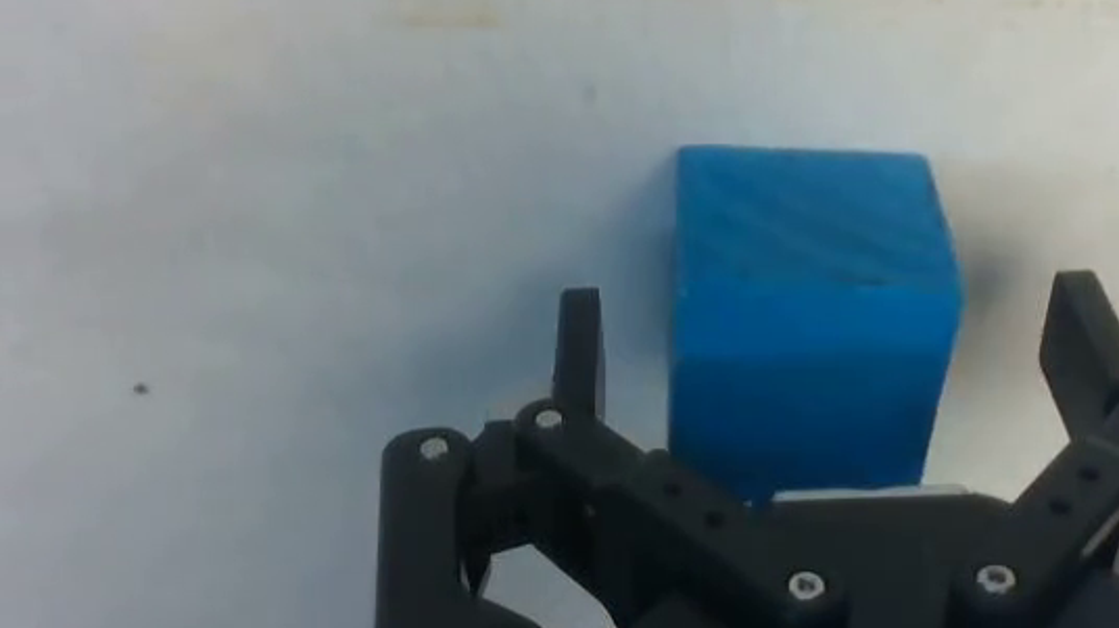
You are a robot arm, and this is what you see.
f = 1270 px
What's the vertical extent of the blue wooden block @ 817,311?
~5.6 cm
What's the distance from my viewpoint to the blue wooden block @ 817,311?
~21.0 cm
